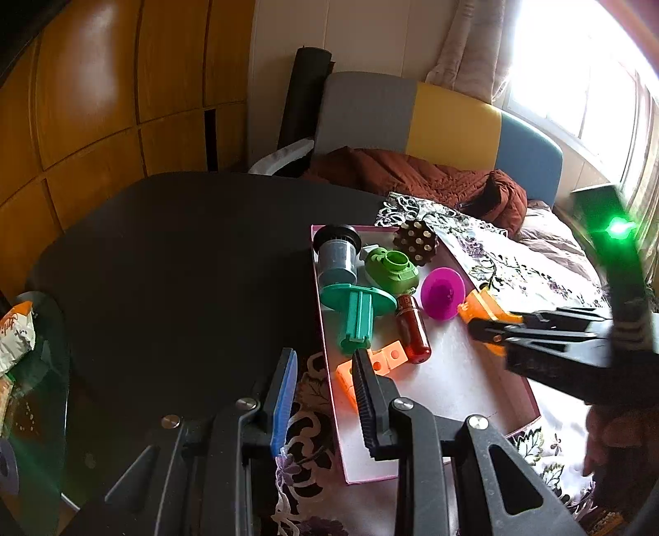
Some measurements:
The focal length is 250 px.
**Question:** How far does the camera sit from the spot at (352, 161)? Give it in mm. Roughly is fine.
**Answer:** 773

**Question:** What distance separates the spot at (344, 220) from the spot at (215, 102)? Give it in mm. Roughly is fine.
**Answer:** 1038

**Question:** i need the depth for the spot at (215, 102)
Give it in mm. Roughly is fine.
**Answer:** 872

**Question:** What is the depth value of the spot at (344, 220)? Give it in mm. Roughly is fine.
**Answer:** 414

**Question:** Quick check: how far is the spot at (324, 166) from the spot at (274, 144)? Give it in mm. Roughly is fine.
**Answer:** 654

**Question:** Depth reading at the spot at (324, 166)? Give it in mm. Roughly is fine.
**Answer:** 829

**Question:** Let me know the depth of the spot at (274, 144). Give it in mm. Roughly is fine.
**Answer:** 1268

